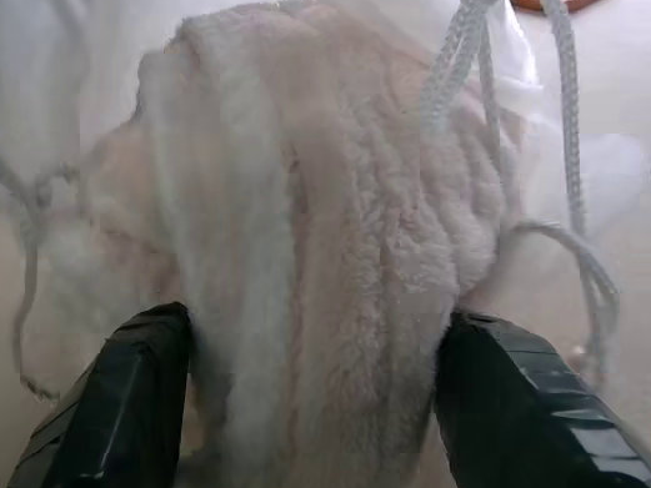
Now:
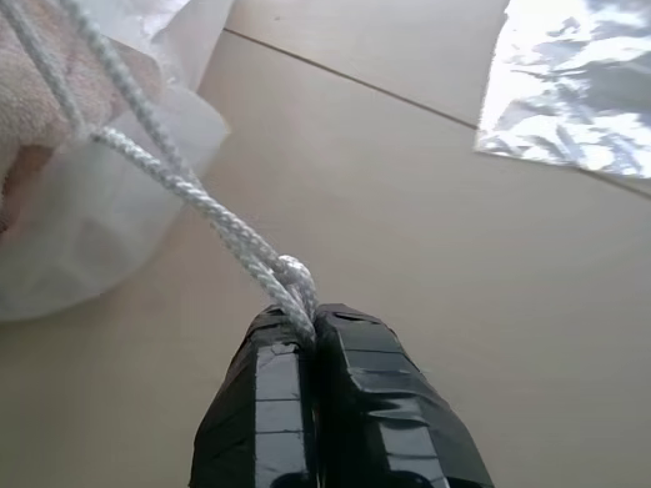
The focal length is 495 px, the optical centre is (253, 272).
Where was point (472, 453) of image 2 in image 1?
on the gripper
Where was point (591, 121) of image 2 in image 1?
out of view
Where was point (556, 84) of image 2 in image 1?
out of view
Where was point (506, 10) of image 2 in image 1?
out of view
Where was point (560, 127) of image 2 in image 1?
out of view
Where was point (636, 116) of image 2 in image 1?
out of view
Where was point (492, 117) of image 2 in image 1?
out of view
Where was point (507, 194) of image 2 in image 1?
out of view
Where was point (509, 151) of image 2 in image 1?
out of view
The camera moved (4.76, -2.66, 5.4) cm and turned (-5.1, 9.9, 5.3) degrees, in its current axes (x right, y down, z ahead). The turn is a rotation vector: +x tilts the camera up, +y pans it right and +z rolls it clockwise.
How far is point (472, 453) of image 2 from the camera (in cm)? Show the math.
Match in image 1: it moves with the camera, so can't triangulate
Depth ≈ 6.1 cm
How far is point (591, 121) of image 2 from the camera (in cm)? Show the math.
Match in image 1: out of view, so can't triangulate
Depth ≈ 17.7 cm
